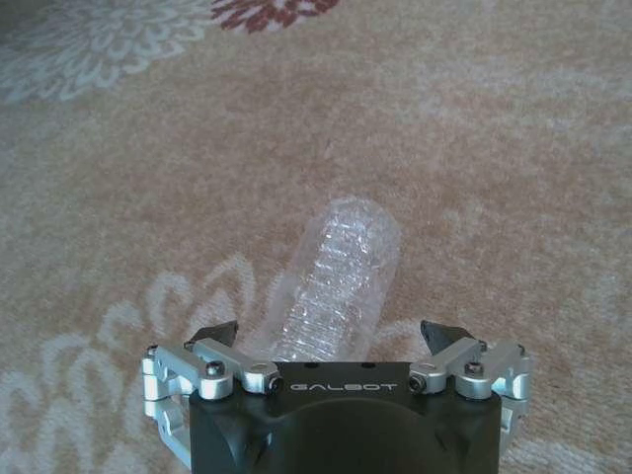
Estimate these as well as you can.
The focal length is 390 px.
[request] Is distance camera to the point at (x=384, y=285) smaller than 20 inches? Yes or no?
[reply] Yes.
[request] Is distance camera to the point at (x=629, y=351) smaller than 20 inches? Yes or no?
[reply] Yes.
